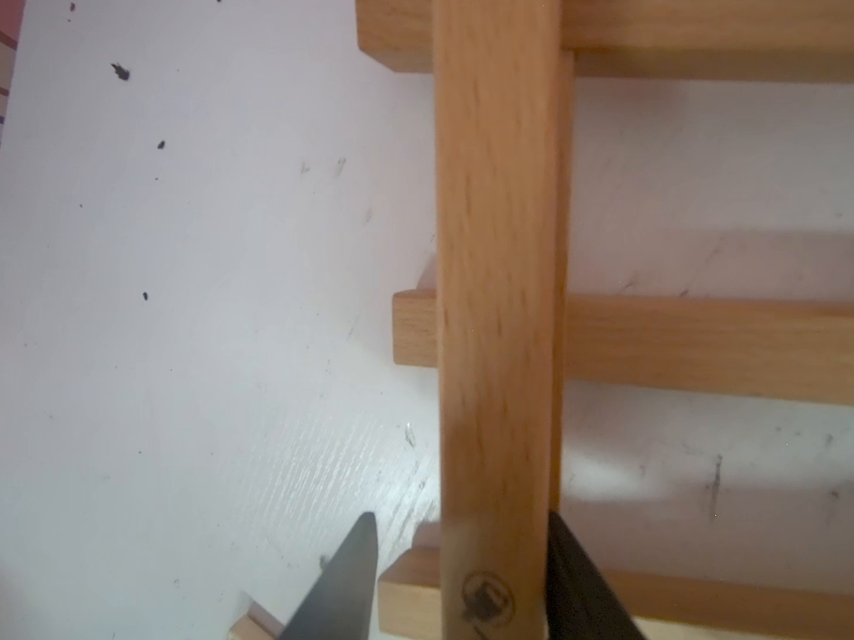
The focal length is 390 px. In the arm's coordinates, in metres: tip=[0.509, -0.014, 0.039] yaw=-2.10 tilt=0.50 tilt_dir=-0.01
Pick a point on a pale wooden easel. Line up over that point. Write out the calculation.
Pale wooden easel: at (504, 33)
Spot straight below the gripper: (457, 537)
Gap right in the image ≈ 0.014 m
Gap up in the image ≈ 0.095 m
Image right, in the arm's axes = (cos(yaw), sin(yaw)) = (cos(-2.10), sin(-2.10)) = (-0.505, -0.863)
Image up, in the arm's axes = (-sin(yaw), cos(yaw)) = (0.863, -0.505)
Move = gap right × image right + gap up × image up = 0.014 × (-0.505, -0.863) + 0.095 × (0.863, -0.505) = (0.075, -0.060) m
New position = tip + move = (0.509, -0.014) + (0.075, -0.060) = (0.584, -0.074) m
Distance to move = √(0.075² + (-0.060)²) = 0.096 m
Lined up before moving (within 0.02 m)? 0.096 ≥ 0.02, so no
